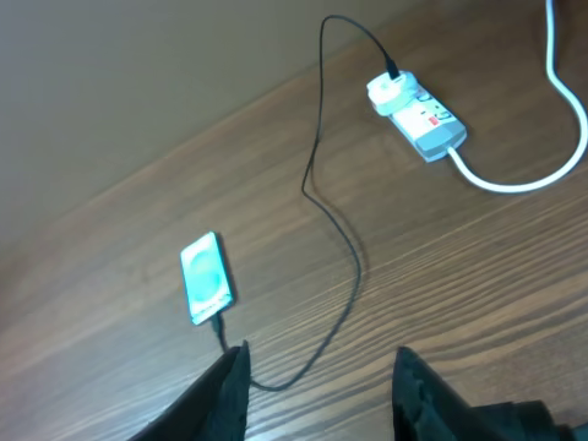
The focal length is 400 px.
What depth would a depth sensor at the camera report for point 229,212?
Depth: 66.3 centimeters.
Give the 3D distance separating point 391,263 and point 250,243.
The distance is about 22.5 centimeters.
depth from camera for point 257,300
It's 52.9 centimeters away.
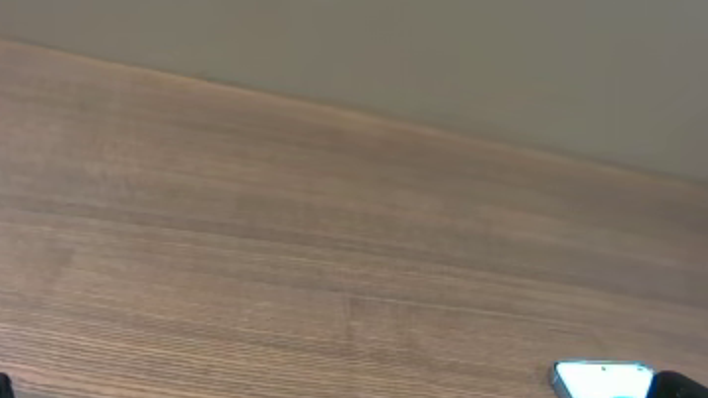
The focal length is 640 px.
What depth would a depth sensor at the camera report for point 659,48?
Depth: 62.2 centimeters.
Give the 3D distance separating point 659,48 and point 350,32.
The distance is about 30.2 centimeters.
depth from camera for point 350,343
It's 35.6 centimeters away.
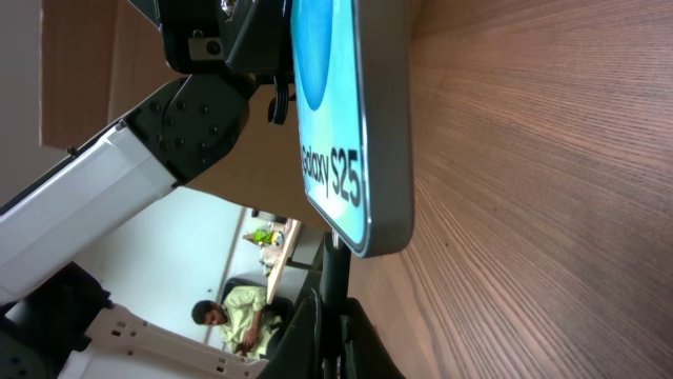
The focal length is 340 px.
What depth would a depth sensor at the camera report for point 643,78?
Depth: 24.2 centimeters.
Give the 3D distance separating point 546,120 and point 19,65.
The distance is about 200.9 centimeters.
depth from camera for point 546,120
It's 31.5 centimeters away.
